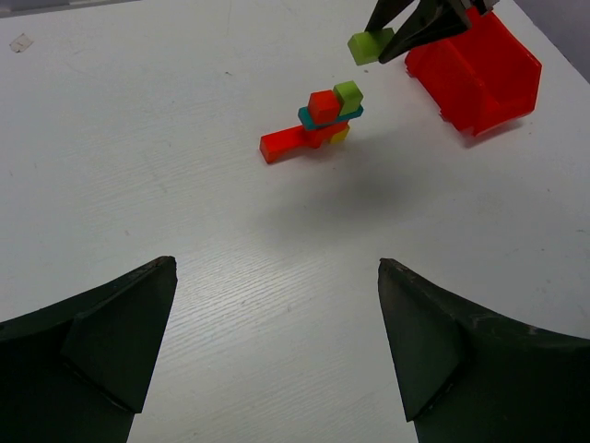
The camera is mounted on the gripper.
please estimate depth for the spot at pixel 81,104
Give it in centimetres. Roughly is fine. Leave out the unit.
44

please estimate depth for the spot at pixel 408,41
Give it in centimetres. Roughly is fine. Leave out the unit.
31

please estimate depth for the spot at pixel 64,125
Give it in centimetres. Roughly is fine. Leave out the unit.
42

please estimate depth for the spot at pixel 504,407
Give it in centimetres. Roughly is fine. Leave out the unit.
6

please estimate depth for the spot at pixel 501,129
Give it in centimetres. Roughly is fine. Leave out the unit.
54

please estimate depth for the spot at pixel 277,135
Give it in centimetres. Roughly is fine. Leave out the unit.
44

